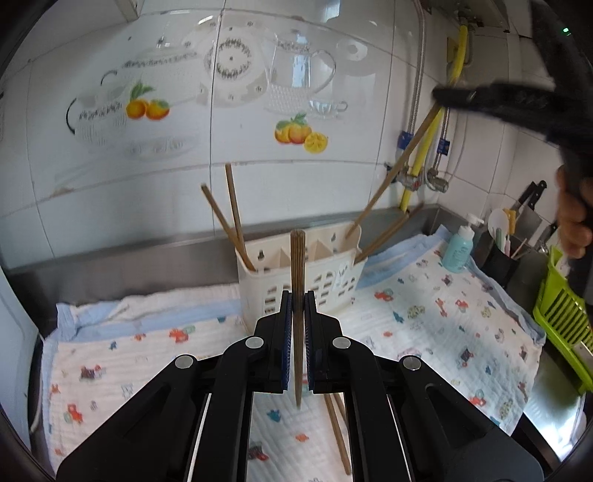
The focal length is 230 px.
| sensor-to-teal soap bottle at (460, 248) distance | 49 centimetres |
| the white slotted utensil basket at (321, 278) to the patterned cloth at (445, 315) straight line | 30 centimetres |
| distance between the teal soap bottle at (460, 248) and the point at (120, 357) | 75 centimetres |
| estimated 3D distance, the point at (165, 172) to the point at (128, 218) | 10 centimetres |
